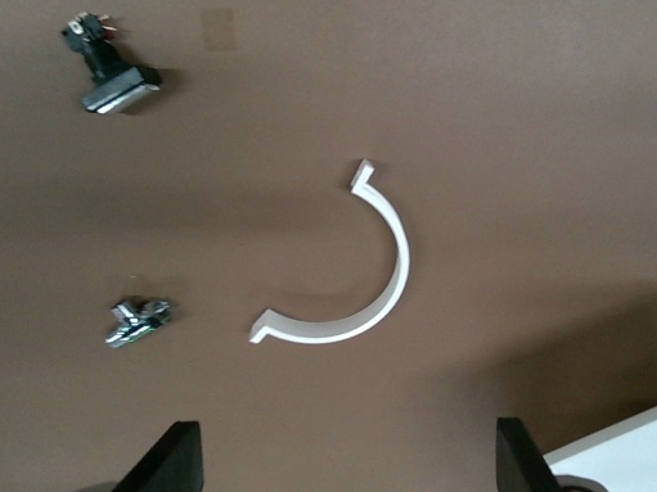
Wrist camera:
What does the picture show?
A brown surface with a curved white piece, a small shiny metal fitting and a black plug-like connector on it, with dark gripper fingers at the bottom edge.
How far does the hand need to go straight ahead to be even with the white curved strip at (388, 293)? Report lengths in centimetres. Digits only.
29.7
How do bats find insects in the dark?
Many bats use echolocation, making calls and listening for the echoes.
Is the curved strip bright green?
No, it's white.
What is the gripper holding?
Nothing; it's open and empty.
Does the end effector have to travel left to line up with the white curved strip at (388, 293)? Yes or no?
no
